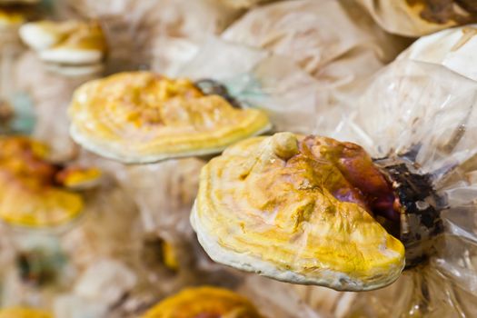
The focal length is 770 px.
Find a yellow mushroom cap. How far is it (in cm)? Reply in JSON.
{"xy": [298, 213], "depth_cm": 28.1}
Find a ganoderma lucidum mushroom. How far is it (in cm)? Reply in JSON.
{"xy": [156, 119], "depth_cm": 37.0}
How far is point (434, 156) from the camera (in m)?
0.317
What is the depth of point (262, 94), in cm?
41.6
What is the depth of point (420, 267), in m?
0.324
